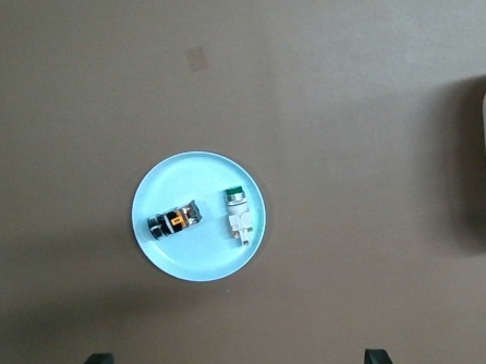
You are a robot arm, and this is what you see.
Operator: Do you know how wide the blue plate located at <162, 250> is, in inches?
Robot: 7.4 inches, roughly.
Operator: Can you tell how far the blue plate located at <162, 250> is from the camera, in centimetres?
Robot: I'd say 60.4 centimetres.
